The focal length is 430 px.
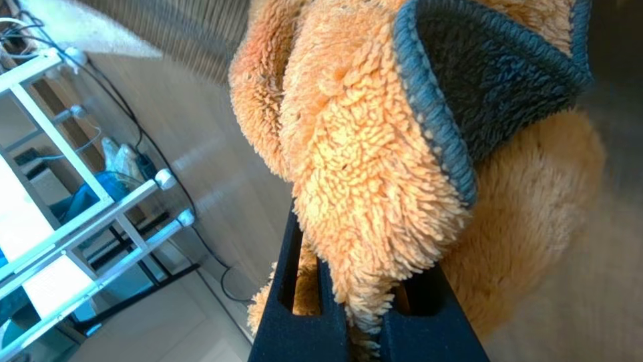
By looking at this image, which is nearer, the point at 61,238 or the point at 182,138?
the point at 182,138

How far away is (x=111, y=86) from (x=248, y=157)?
0.570 m

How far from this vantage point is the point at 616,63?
7.56 inches

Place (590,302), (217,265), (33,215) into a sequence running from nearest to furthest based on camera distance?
(590,302) < (33,215) < (217,265)

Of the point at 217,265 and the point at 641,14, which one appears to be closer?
the point at 641,14

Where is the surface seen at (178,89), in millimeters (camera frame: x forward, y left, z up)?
(653, 219, 139)

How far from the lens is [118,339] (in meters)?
1.989

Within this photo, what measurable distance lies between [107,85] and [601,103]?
1.049 m

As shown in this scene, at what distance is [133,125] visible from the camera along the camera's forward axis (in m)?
1.109

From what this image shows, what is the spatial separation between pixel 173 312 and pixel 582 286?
7.076ft

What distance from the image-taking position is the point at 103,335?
1941 millimetres

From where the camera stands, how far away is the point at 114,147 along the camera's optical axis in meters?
1.551

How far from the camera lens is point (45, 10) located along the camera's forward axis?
100.7 cm

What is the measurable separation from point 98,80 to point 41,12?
247 millimetres

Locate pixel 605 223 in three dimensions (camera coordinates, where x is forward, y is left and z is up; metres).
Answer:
(0.246, -0.163, -0.025)

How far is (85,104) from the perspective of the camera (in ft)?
5.019

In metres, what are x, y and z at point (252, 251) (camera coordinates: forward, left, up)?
(0.975, 0.161, -0.163)

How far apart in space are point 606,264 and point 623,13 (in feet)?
0.510

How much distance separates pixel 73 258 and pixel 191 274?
1.153m

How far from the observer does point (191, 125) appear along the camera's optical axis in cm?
71.7

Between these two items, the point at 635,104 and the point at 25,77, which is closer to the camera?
the point at 635,104

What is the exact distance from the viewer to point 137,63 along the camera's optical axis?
0.741 metres

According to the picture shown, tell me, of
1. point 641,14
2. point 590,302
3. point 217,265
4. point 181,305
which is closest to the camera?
point 641,14
